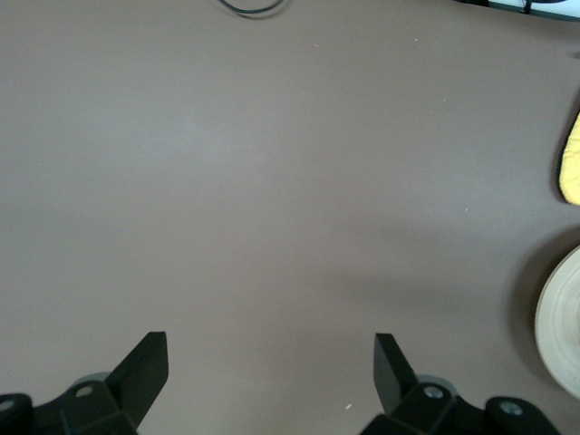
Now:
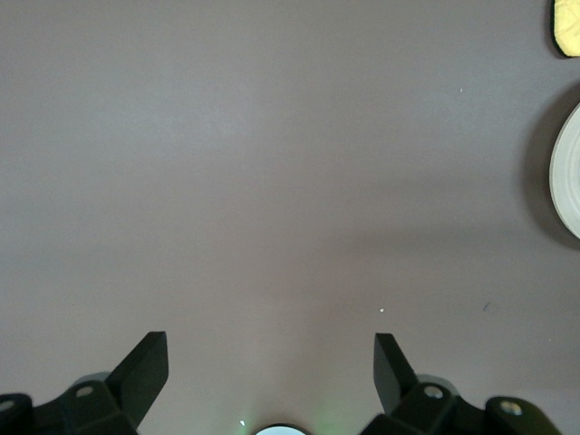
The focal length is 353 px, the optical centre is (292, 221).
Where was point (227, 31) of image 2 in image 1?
[255, 104]
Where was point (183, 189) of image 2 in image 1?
[175, 244]
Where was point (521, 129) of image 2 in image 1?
[517, 258]
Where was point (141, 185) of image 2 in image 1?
[133, 230]
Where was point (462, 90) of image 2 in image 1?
[468, 209]
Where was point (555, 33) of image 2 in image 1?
[560, 180]
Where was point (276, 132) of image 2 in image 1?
[281, 210]
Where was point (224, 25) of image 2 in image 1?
[253, 99]
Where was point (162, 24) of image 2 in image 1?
[194, 83]
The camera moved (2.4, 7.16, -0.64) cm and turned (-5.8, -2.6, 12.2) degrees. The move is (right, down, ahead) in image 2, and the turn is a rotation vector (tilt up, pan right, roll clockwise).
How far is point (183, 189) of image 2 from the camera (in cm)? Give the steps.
Match in image 1: (175, 244)
Lens distortion: small
With the camera's turn undone = (175, 244) rotated by (5.8, 2.6, -12.2) degrees = (197, 231)
Parallax in y = 231 - 189 = 42 px
Pixels from centre = 231 - 221 = 10 px
Depth = (focal length × move down - pixels from centre × move ahead) / parallax = (353 × 7.16 - 10 × (-0.64)) / 42 = (2527.48 - (-6.4)) / 42 = 2533.88 / 42 = 60.3 cm
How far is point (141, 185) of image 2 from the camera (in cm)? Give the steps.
Match in image 1: (133, 230)
Lens distortion: small
With the camera's turn undone = (133, 230) rotated by (5.8, 2.6, -12.2) degrees = (154, 226)
Parallax in y = 226 - 185 = 41 px
Pixels from centre = 226 - 221 = 5 px
Depth = (focal length × move down - pixels from centre × move ahead) / parallax = (353 × 7.16 - 5 × (-0.64)) / 41 = (2527.48 - (-3.2)) / 41 = 2530.68 / 41 = 61.7 cm
